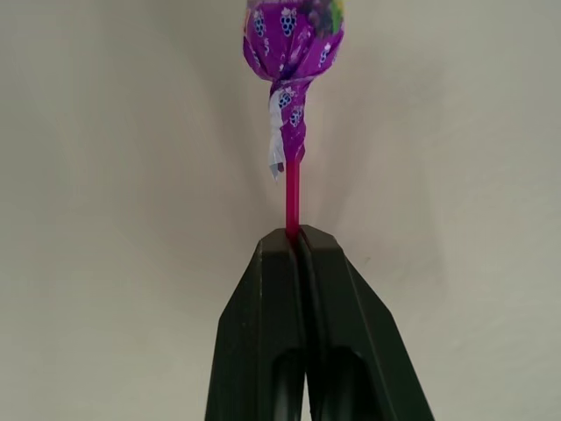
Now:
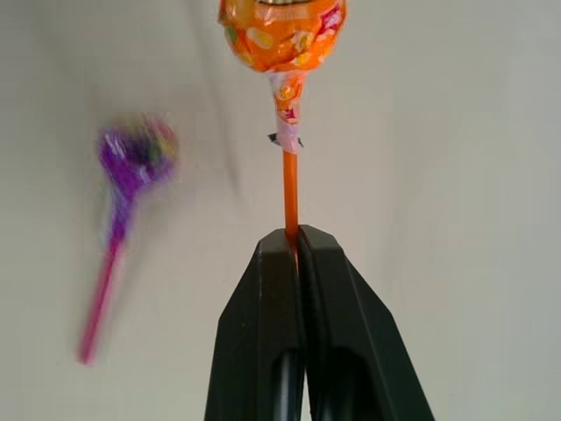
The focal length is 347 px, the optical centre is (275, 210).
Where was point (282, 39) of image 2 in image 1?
moved
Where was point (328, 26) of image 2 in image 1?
moved
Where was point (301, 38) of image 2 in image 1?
moved
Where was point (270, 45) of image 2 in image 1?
moved
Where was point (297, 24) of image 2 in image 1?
moved
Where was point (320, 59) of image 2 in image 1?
moved
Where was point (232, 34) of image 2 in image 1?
moved
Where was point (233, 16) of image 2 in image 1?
moved
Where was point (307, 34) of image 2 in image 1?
moved
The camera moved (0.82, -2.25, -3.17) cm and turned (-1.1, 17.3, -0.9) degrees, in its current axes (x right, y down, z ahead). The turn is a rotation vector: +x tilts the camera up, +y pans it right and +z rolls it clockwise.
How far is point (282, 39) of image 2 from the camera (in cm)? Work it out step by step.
In image 1: it moved, so can't triangulate
Depth ≈ 7.9 cm
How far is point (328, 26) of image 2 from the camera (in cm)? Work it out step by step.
In image 1: it moved, so can't triangulate
Depth ≈ 8.0 cm
